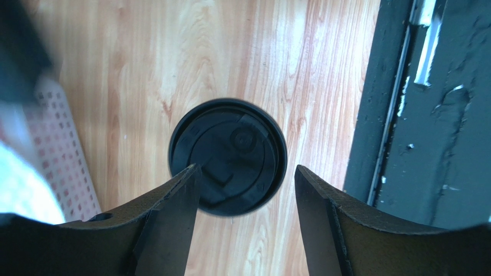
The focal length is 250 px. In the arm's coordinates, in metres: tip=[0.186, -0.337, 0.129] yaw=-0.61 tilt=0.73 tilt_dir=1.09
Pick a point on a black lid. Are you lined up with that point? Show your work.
Black lid: at (227, 138)
Where the gripper would land, going straight down: (251, 163)
Gap right in the image ≈ -0.016 m
Gap up in the image ≈ 0.017 m
Image right, in the arm's axes = (cos(yaw), sin(yaw)) = (cos(-0.61), sin(-0.61)) = (0.820, -0.573)
Image up, in the arm's axes = (-sin(yaw), cos(yaw)) = (0.573, 0.820)
Move = gap right × image right + gap up × image up = -0.016 × (0.820, -0.573) + 0.017 × (0.573, 0.820) = (-0.003, 0.023) m
New position = tip + move = (0.186, -0.337) + (-0.003, 0.023) = (0.183, -0.314) m
Distance to move = √((-0.003)² + 0.023²) = 0.023 m
Lined up (within 0.02 m)? 0.023 ≥ 0.02, so no
